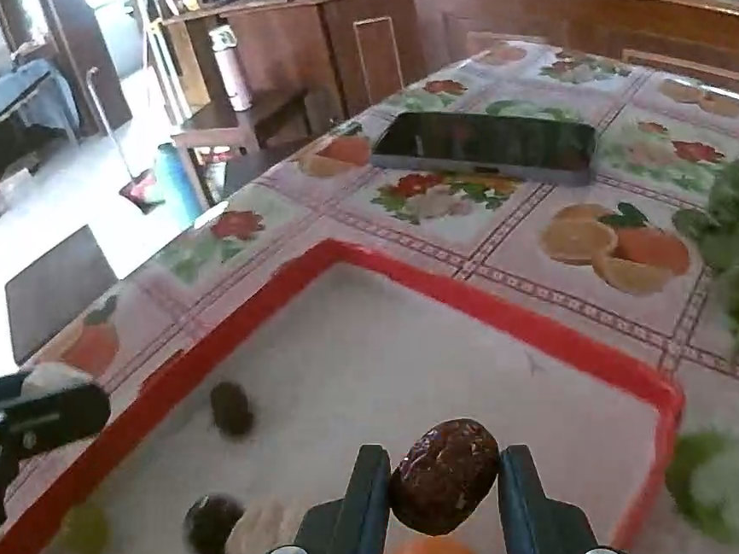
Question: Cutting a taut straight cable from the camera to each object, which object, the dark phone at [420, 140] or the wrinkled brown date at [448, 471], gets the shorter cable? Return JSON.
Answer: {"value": "the wrinkled brown date"}

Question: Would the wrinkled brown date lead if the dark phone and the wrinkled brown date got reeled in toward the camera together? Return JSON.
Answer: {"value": "yes"}

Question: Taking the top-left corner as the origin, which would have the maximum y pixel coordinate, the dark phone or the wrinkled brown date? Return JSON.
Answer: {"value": "the wrinkled brown date"}

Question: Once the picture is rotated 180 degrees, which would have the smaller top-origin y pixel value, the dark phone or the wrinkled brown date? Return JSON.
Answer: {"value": "the wrinkled brown date"}

